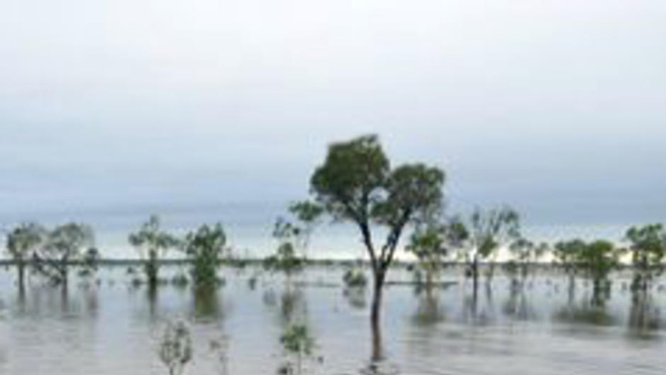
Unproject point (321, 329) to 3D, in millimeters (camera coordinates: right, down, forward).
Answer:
(-711, 9021, 75312)

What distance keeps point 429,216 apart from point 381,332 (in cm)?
773

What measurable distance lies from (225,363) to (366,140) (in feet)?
72.3

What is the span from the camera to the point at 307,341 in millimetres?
38406

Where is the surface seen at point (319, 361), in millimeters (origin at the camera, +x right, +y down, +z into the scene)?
(-547, 7035, 48031)

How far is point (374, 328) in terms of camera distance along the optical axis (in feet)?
242

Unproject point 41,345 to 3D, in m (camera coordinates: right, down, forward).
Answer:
(-15.08, 8.15, 61.38)

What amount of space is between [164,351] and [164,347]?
44 centimetres

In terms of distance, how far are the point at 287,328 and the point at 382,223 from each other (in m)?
31.0

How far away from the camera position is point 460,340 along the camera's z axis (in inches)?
2667

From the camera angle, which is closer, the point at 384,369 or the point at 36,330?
the point at 384,369

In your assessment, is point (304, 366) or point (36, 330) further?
point (36, 330)

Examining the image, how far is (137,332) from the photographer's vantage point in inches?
2803

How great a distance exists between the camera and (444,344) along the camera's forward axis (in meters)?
64.6

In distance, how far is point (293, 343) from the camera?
125ft

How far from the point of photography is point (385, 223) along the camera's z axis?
6988 centimetres

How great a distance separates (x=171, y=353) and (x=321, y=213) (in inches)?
1438

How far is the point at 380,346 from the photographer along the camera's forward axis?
62.9 m

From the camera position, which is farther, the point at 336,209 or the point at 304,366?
the point at 336,209

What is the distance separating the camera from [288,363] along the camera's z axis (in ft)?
131

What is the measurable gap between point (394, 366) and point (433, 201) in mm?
20841
